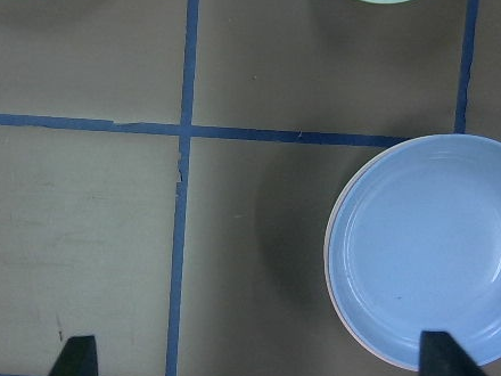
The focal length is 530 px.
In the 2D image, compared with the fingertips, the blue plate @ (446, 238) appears higher.
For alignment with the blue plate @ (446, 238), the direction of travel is right.
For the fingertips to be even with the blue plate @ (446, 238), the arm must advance 31 centimeters.
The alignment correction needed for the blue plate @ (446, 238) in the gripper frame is 20 centimeters to the right and 5 centimeters down.
